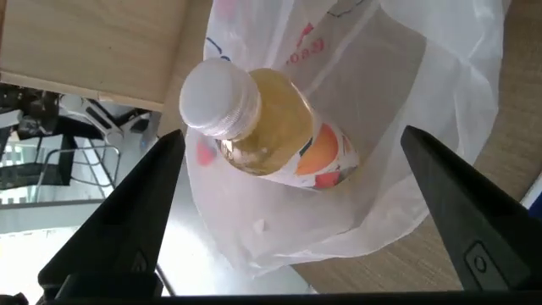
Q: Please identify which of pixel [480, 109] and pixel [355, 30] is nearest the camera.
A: Pixel [480, 109]
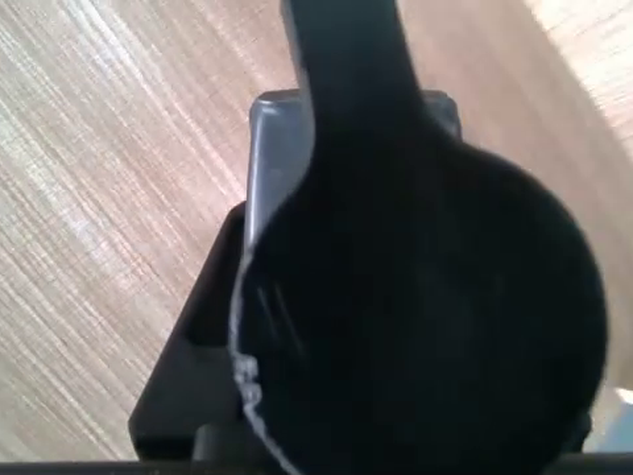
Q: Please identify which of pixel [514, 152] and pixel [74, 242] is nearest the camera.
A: Pixel [74, 242]
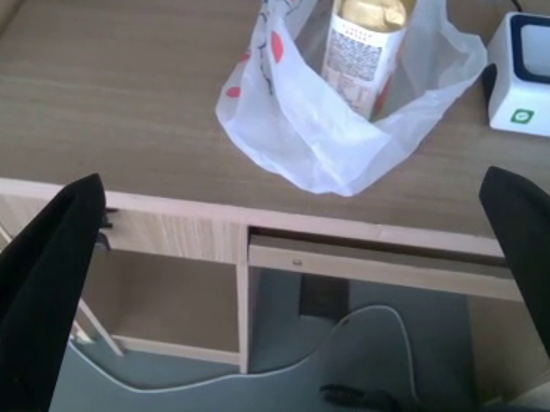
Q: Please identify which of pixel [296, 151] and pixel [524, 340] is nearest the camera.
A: Pixel [296, 151]
